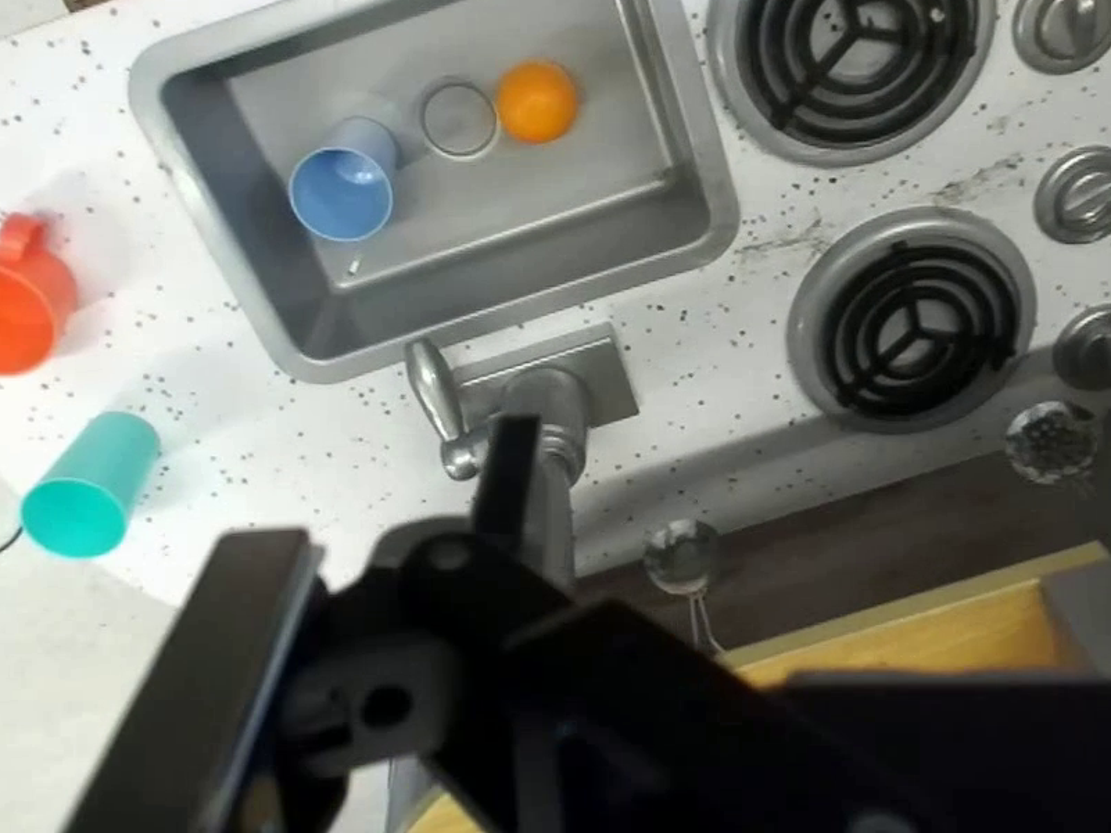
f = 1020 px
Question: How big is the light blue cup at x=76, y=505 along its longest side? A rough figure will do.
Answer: 0.08 m

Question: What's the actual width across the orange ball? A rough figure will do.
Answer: 0.04 m

